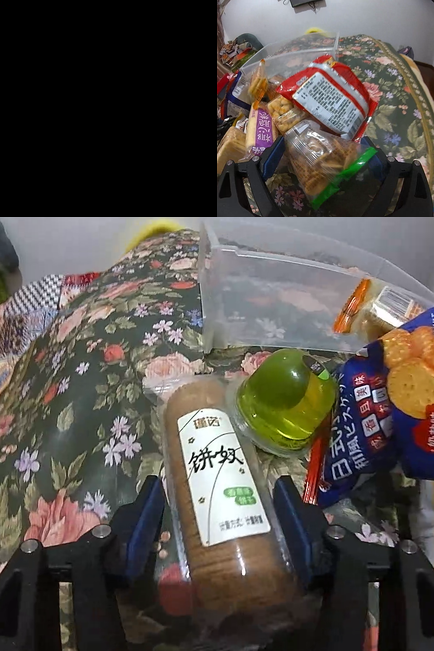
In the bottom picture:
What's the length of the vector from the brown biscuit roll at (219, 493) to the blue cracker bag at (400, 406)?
74 millimeters

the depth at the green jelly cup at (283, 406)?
121 millimeters

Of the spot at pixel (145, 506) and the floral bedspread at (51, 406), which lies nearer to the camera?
The spot at pixel (145, 506)

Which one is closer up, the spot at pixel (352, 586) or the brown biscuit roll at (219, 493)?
The spot at pixel (352, 586)

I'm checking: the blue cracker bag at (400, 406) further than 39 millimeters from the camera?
Yes

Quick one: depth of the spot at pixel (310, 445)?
133 millimeters

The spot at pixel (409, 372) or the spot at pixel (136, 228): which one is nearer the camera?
The spot at pixel (409, 372)

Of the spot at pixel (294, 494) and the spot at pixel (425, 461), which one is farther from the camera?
The spot at pixel (294, 494)

